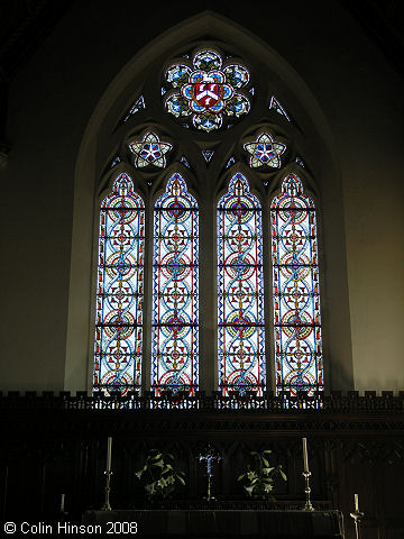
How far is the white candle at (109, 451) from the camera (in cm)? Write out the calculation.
Opposite edges: (110, 436), (108, 471)
Actual span: about 35.6 cm
Span in the image = sqrt((110 - 108)^2 + (471 - 436)^2) = 35 px
Focal length: about 840 px
Distance from the camera = focal length * actual span / span in the image = 840 * 35.6 / 35 = 854.4 cm
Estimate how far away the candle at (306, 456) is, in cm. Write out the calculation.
Opposite edges: (304, 437), (306, 472)
Actual span: about 35.1 cm
Span in the image = sqrt((306 - 304)^2 + (472 - 437)^2) = 35 px
Distance from the camera = focal length * actual span / span in the image = 840 * 35.1 / 35 = 842.4 cm
